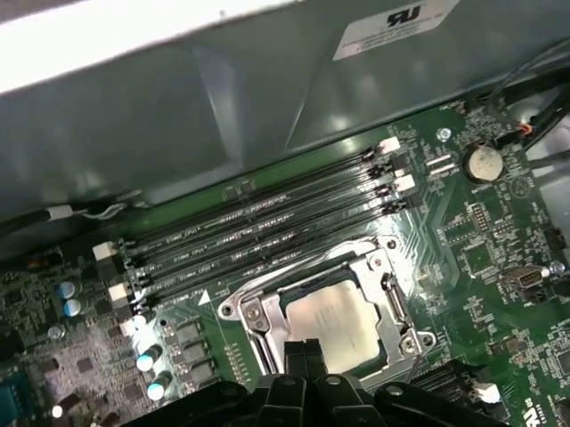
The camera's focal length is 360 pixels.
### From the viewpoint of this shot, is the point at (198,185) under 10 cm away?
no

### What's the spatial distance between the socket @ (392,298) and the chip @ (331,323)? Tell me briefly.
Approximately 3 cm.

### How far would I have to move to get from the point at (198,185) to the point at (214,379) in a straight line? Tell me briefly.
10 cm

### How far does the camera sit from the socket @ (392,298)? Tell me briefly.
Estimated at 18 cm.

### Tell me the distance from the viewpoint to the chip @ (331,323). Tell me briefly.
It's about 18 cm away.

